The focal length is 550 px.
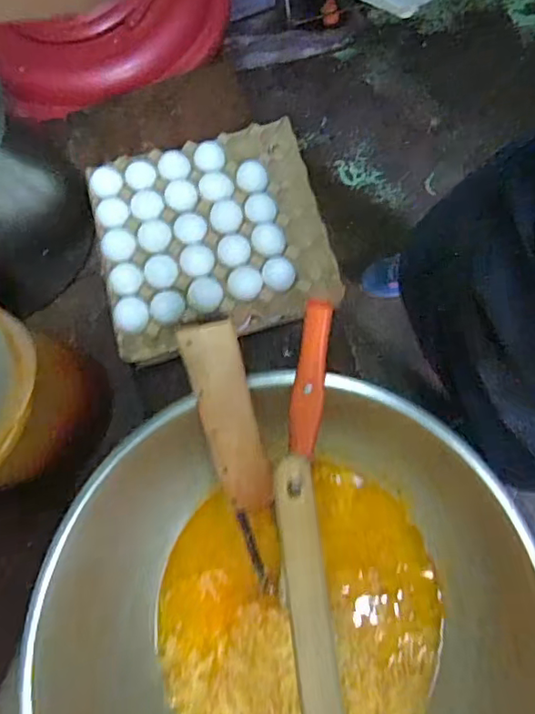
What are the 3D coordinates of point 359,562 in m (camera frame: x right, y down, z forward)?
(0.109, 0.226, 0.670)

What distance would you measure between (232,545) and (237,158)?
486mm

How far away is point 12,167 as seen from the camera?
2.166ft

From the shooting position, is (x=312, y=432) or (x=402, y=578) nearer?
(x=312, y=432)

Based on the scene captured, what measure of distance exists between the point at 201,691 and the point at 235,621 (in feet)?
0.23

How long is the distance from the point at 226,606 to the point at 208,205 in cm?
47.3

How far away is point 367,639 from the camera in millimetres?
636

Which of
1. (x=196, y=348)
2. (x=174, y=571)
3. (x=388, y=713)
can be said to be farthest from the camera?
(x=174, y=571)

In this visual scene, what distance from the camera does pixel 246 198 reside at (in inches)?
27.61

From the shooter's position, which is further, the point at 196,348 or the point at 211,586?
the point at 211,586

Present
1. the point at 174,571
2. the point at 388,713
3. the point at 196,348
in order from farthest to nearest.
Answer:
the point at 174,571
the point at 388,713
the point at 196,348

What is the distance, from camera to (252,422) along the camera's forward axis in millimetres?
550

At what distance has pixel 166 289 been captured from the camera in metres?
0.71

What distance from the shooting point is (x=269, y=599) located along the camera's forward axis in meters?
0.67

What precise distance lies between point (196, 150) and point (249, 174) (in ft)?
0.27

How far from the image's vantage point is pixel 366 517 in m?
0.68

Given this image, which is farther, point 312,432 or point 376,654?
point 376,654

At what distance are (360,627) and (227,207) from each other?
1.669 feet

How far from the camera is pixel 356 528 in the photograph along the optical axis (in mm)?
676

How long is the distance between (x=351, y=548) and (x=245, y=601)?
0.428 feet

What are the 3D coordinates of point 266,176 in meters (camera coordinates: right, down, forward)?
(-0.001, -0.244, 0.704)

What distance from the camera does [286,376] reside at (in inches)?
22.15

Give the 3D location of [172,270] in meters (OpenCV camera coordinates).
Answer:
(-0.120, -0.116, 0.709)
